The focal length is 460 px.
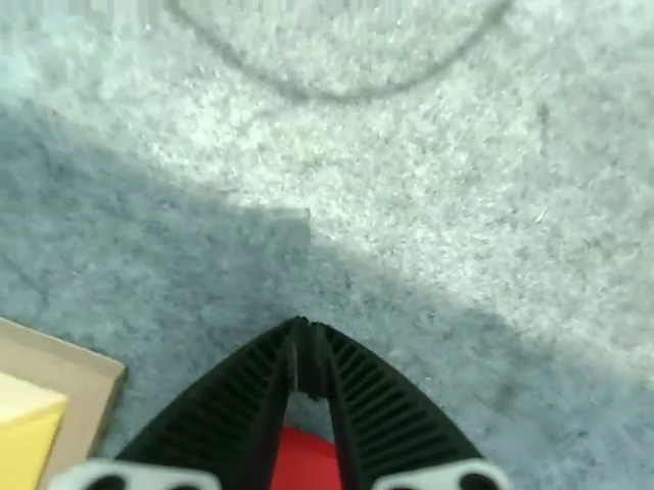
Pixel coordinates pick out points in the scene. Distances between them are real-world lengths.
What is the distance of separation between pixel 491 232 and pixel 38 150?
4.70 inches

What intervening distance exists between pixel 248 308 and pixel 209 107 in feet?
0.178

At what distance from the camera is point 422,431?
0.087 metres

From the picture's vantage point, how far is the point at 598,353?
0.136 m

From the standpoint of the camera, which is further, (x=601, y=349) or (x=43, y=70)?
(x=601, y=349)

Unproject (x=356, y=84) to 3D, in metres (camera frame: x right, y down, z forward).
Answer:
(0.004, -0.041, 0.117)

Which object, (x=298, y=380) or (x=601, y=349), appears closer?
(x=298, y=380)

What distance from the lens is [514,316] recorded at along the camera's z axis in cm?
13.2

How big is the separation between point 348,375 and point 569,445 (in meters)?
0.084

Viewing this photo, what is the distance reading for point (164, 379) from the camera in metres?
0.132

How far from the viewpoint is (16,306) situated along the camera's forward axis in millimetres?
127

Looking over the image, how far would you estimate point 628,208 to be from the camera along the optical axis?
4.97 inches

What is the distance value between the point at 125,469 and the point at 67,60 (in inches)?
3.73

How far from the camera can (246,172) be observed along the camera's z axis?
0.394ft

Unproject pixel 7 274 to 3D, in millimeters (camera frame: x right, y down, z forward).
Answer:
(-90, 8, 124)

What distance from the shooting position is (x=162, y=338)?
0.425 feet

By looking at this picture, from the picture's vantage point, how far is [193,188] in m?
0.120

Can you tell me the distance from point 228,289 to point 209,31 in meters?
0.066

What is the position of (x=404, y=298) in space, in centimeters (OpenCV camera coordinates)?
(1.8, 1.5, 13.0)
